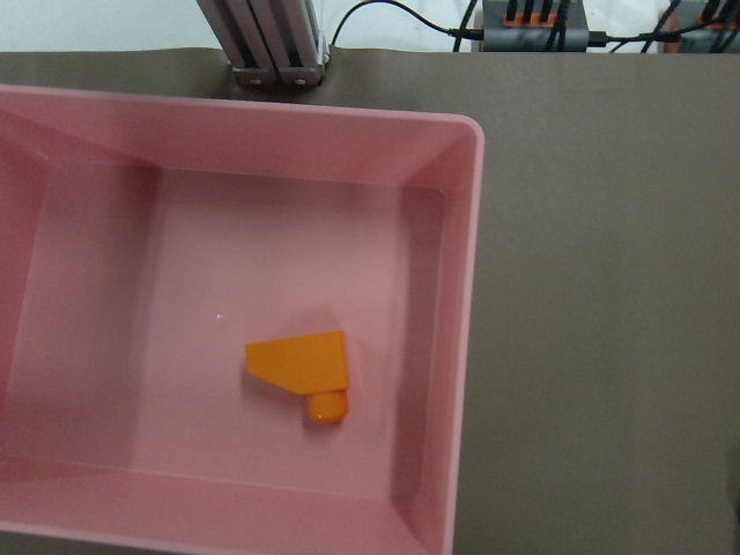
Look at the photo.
> Please tell me the depth of pixel (x=663, y=532) as seen from the camera. In centimeters, please. Format: JSON
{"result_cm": 35.1}
> Pixel (x=327, y=119) or pixel (x=712, y=468): which one is nearer the camera? Format: JSON
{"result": "pixel (x=327, y=119)"}
> Measured from the camera, is pixel (x=175, y=116) farther than pixel (x=540, y=79)? Format: JSON
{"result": false}
> distance from camera to pixel (x=343, y=334) (centimeters)? Format: JSON
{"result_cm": 37.9}
> Can you tell how far pixel (x=576, y=208) is from the camera (centimeters)? Format: JSON
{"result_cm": 38.6}
> Tell me how far it is between pixel (x=540, y=79) and pixel (x=175, y=116). In centimeters, please. Format: JSON
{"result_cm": 26.3}
> Tell me how far it is between pixel (x=327, y=119) and pixel (x=576, y=208). In centimeters, please. Format: JSON
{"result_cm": 19.4}
